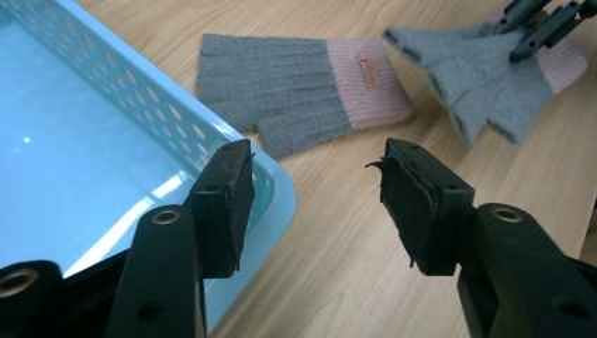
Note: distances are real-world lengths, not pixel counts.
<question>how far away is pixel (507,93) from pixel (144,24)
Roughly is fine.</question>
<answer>28 cm</answer>
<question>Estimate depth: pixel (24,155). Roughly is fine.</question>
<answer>19 cm</answer>
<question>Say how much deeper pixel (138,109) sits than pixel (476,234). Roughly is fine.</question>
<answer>11 cm</answer>
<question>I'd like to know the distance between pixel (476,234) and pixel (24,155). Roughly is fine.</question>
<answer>25 cm</answer>
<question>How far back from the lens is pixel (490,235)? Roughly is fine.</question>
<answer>6 cm</answer>
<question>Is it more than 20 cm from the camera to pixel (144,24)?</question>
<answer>Yes</answer>
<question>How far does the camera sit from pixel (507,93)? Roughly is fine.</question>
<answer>21 cm</answer>
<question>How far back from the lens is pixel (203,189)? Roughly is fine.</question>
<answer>8 cm</answer>
